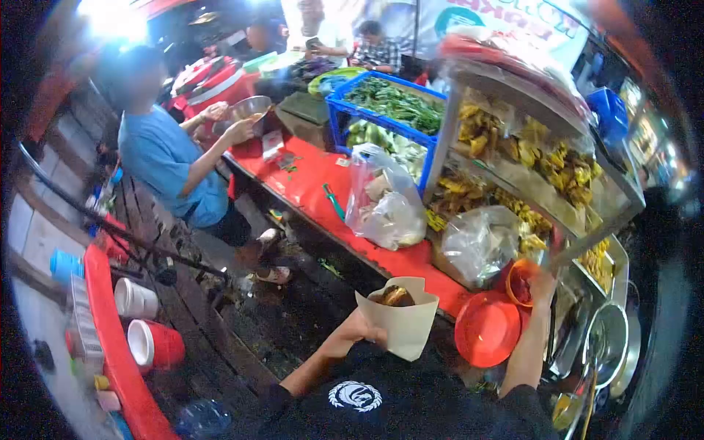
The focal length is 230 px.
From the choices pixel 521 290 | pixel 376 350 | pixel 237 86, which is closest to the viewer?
pixel 376 350

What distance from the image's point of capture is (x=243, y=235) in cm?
162.9

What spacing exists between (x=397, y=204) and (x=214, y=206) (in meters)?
0.828

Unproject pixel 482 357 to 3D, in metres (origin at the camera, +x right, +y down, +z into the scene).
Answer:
(0.352, 0.362, 0.475)

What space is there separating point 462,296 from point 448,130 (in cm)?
44.5

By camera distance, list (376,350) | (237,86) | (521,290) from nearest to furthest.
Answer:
(376,350)
(521,290)
(237,86)

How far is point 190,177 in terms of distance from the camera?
0.679m

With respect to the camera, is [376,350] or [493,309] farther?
[493,309]

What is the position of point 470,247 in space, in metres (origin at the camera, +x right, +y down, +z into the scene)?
(0.284, 0.050, 0.503)

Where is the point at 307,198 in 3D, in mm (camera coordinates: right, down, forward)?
(-170, -99, 780)

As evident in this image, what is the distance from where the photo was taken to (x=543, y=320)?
0.376m

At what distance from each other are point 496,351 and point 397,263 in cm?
41.5

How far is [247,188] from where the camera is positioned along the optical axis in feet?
5.444

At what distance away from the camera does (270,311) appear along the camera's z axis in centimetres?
151.2

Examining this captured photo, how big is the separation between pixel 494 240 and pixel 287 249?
1.388 m

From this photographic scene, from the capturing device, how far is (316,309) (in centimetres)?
156.6

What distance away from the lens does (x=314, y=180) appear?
2.680ft

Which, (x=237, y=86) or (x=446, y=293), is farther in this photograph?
(x=237, y=86)

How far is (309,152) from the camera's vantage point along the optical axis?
87.2 cm

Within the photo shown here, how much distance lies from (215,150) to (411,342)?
0.870 m

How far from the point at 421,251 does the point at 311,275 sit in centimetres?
106.8

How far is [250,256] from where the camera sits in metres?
1.602

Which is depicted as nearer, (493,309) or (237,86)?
(493,309)
